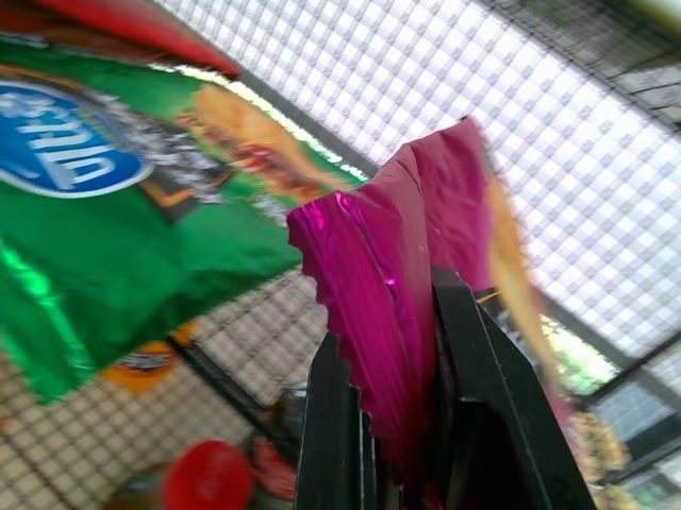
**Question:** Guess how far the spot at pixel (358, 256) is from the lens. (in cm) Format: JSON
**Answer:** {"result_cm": 6.0}

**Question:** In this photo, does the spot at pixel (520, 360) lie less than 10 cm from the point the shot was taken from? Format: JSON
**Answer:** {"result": true}

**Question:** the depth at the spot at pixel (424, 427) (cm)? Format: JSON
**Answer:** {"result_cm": 6.4}

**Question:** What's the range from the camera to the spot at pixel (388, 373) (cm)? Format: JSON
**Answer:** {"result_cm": 6.1}

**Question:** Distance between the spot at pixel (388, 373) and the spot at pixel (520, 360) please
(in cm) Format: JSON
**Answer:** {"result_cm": 2.2}

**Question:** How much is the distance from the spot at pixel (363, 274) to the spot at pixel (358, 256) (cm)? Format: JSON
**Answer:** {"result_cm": 0.3}

